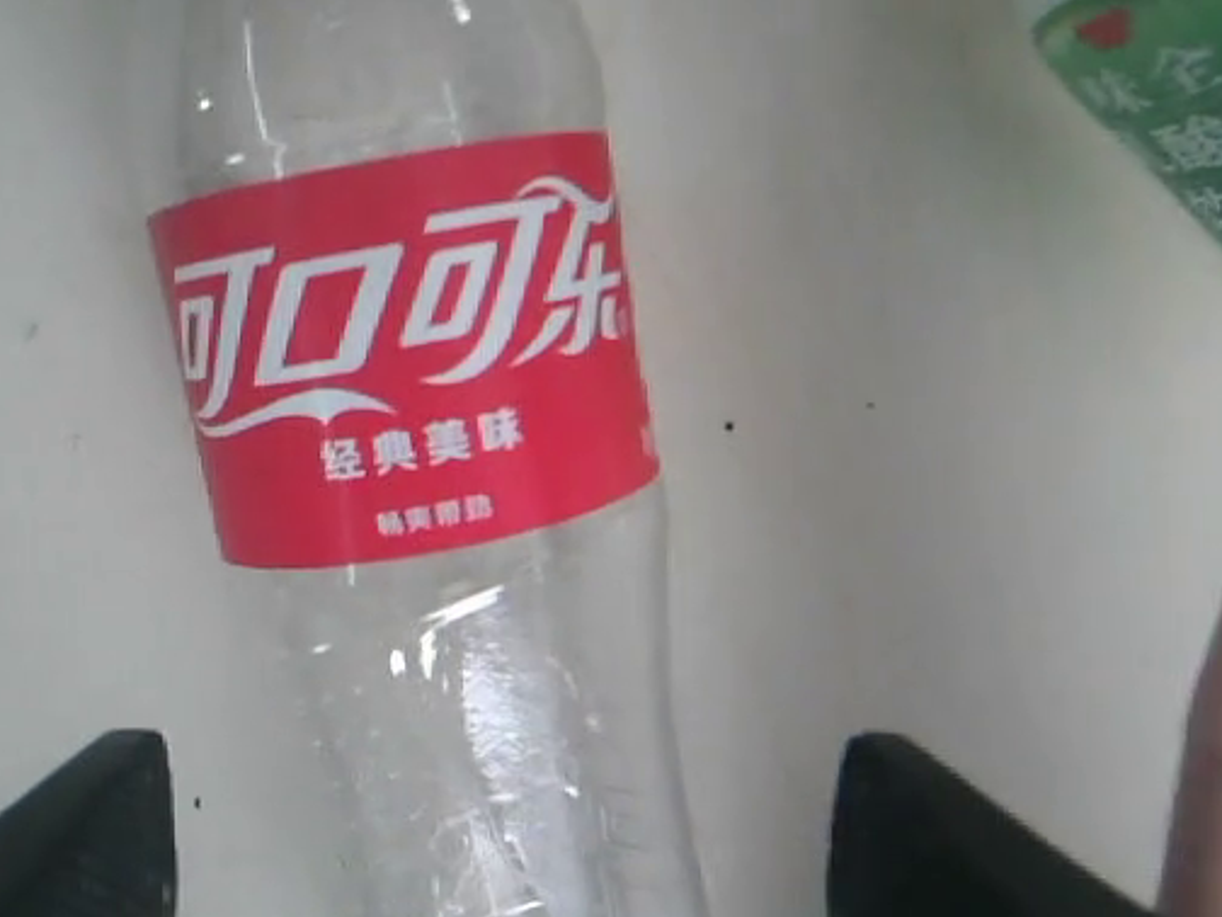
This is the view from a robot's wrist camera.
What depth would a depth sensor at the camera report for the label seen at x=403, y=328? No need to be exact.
~0.14m
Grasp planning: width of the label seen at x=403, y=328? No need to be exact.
~0.06m
